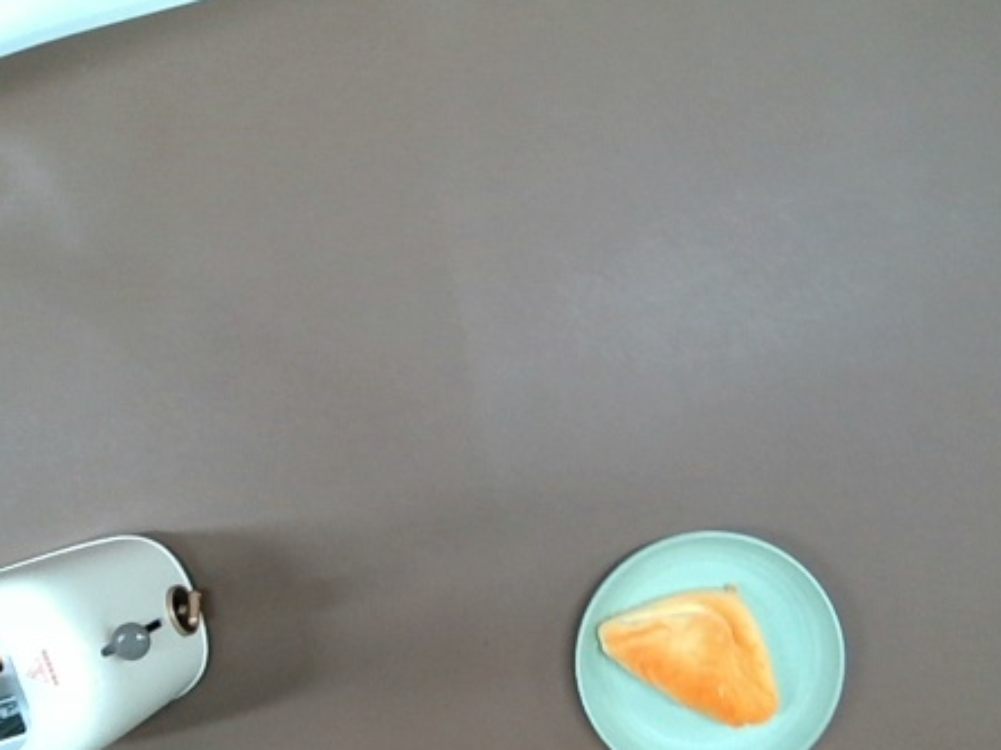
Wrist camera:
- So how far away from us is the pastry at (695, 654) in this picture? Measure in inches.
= 24.4
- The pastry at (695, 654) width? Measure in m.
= 0.091
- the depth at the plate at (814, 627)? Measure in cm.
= 65.0
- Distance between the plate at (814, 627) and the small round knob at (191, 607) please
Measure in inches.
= 18.4
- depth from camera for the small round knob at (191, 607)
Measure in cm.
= 64.5
